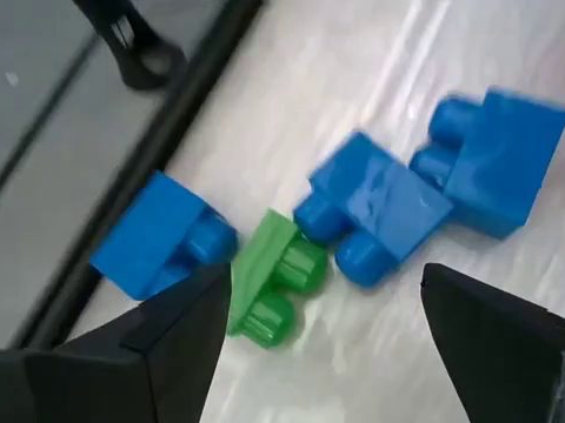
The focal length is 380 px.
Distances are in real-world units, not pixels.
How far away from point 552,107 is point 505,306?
0.16m

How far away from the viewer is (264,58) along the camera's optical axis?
270 millimetres

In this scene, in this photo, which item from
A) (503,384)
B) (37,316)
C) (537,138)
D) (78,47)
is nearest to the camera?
(503,384)

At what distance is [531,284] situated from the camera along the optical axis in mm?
191

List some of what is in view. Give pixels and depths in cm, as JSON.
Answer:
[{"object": "green block", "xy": [272, 282], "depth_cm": 19.1}, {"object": "blue block", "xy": [155, 235], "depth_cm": 20.4}]

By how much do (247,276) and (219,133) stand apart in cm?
11.4

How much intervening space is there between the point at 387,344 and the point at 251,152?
14.1cm

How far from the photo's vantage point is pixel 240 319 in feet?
0.60

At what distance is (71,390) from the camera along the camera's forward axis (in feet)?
0.14

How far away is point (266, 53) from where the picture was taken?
10.67 inches

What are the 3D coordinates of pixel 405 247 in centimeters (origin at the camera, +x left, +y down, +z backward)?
(-5.7, 1.7, -17.8)

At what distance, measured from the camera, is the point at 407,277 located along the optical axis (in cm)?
20.5

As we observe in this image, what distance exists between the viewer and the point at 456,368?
87mm

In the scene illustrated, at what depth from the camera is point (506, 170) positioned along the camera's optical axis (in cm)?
17.8

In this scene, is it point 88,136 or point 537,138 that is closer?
point 537,138

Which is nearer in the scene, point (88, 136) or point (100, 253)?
point (100, 253)

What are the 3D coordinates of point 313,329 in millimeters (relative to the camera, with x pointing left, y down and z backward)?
(-17, 65, -207)

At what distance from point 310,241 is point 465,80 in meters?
0.14
